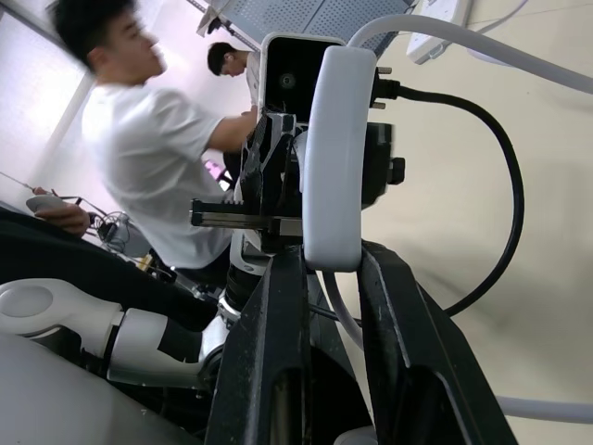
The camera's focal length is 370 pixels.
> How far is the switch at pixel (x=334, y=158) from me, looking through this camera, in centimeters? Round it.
8cm.
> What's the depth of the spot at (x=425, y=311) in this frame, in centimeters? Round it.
7cm.
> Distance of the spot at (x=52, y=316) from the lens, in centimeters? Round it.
31cm.
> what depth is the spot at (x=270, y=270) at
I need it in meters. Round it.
0.08m.
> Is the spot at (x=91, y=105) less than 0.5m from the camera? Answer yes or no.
No.
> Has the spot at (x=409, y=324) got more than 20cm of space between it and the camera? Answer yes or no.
No.
